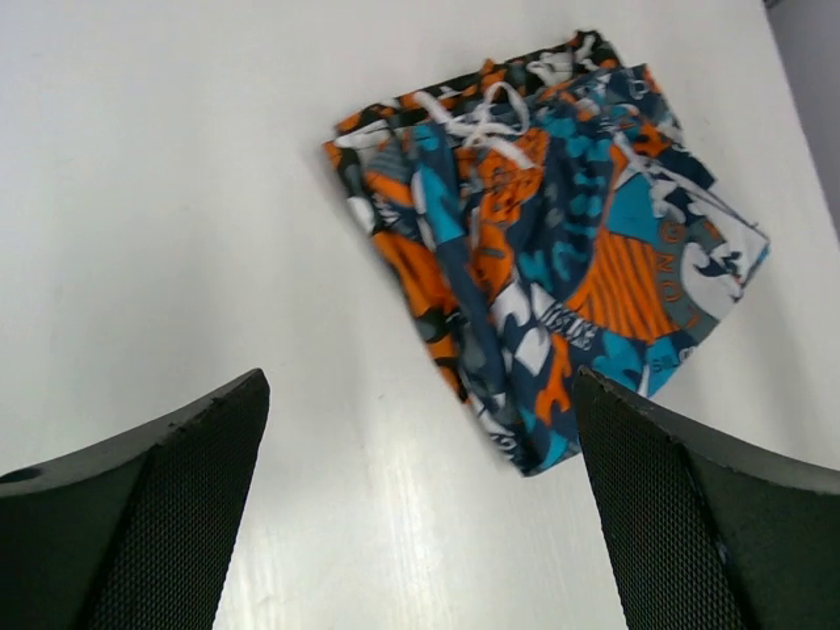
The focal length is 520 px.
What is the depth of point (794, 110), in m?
0.63
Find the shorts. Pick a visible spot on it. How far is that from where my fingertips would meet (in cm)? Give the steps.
Where the fingertips would meet: at (415, 377), depth ≈ 14.9 cm
Shorts: at (551, 251), depth ≈ 37.0 cm
Forward = object depth − fingertip depth = 37.0 − 14.9 = 22.1 cm
Right of the fingertips ≈ 9.5 cm
Down from the fingertips ≈ -6.4 cm
Total distance = √(forward² + right² + down²) = √(22.1² + 9.5² + (-6.4)²) = 24.9 cm
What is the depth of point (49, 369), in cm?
28.2
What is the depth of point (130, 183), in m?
0.32
